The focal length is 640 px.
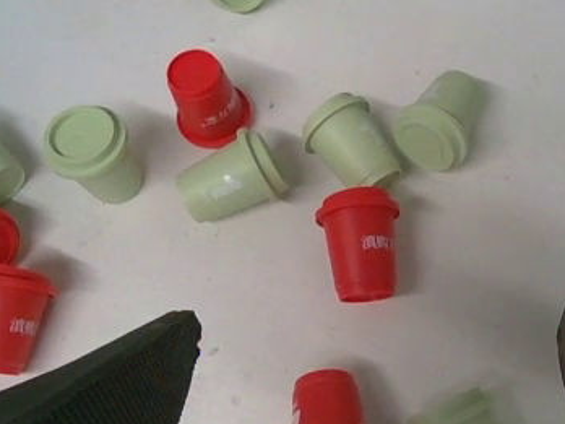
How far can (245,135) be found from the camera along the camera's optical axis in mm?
286

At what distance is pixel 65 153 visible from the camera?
0.949ft

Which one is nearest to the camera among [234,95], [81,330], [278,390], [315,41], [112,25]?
[278,390]

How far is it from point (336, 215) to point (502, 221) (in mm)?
78

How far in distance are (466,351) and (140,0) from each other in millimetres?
268

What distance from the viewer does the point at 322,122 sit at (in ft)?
0.94

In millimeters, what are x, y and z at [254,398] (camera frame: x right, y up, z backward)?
(-11, -77, -262)

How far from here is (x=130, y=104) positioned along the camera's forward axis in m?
0.35

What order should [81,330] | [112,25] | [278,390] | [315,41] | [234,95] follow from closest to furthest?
[278,390] < [81,330] < [234,95] < [315,41] < [112,25]

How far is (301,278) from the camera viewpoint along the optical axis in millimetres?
284

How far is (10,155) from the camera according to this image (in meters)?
0.33

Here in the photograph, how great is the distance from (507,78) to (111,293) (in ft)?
0.71

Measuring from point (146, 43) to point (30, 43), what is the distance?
66 millimetres

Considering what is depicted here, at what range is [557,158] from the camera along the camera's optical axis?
0.951 ft

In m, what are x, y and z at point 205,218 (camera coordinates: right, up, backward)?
(-0.034, -0.003, -0.294)

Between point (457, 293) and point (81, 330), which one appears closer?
point (457, 293)

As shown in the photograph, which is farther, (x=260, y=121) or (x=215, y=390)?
(x=260, y=121)

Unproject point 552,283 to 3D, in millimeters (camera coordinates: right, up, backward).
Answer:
(117, -31, -262)

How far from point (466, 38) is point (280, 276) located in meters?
0.16

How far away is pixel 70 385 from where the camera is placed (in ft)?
0.34

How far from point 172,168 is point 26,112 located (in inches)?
3.55

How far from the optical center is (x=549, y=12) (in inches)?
13.07

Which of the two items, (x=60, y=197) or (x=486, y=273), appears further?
(x=60, y=197)
